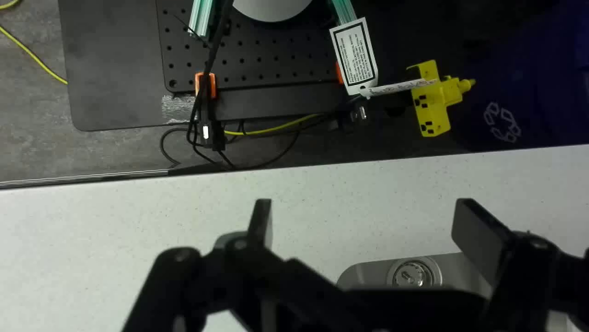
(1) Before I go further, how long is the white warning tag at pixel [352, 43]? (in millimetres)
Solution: Approximately 93 millimeters.
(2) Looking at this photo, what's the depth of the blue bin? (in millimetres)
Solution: Roughly 940 millimeters from the viewpoint.
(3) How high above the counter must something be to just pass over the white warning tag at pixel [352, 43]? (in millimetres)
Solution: Its top is 58 millimeters up.
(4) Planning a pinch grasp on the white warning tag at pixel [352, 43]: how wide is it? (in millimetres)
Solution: 50 millimeters
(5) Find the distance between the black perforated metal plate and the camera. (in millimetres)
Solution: Looks like 522 millimeters.
